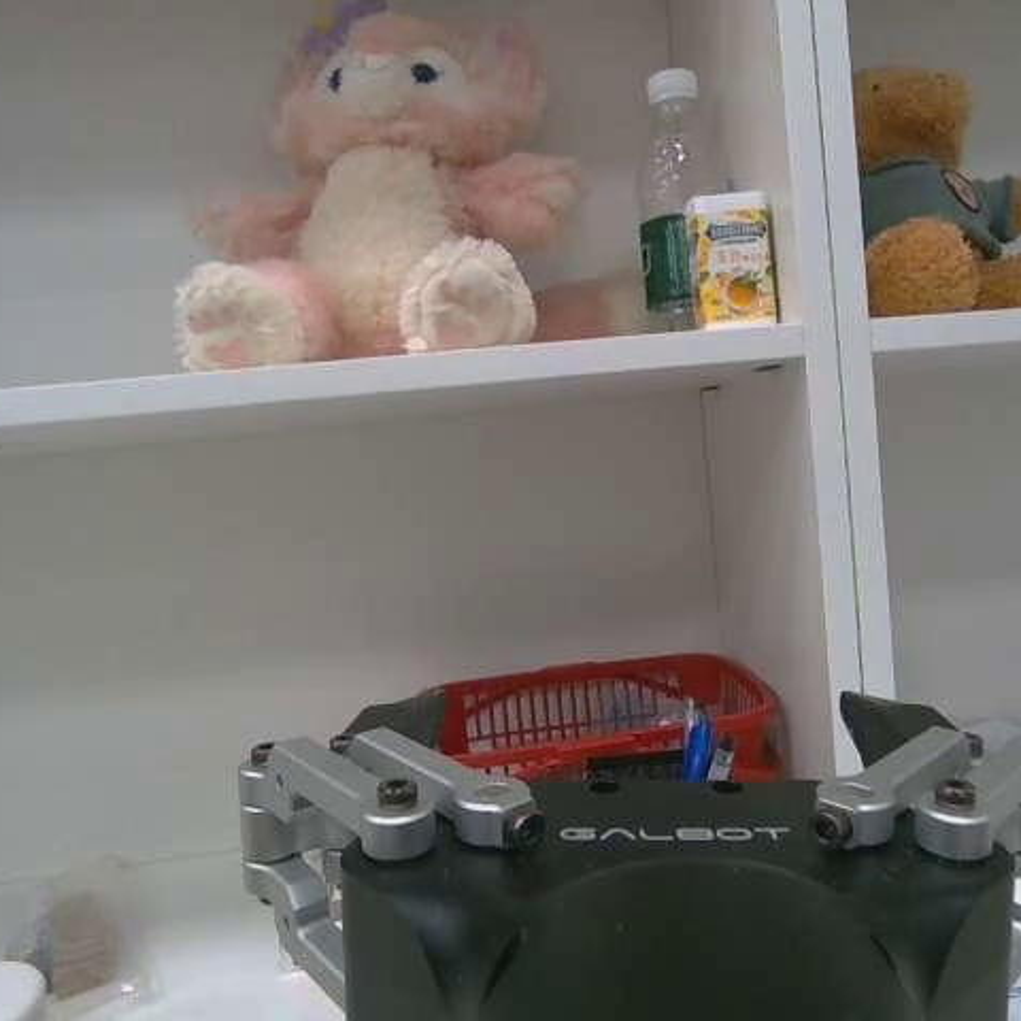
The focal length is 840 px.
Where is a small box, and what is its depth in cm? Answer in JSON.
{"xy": [730, 224], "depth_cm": 46.7}
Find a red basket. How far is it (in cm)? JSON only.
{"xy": [551, 722], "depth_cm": 67.3}
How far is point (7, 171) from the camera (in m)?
0.60
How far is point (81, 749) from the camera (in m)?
0.64
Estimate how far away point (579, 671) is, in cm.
67.3
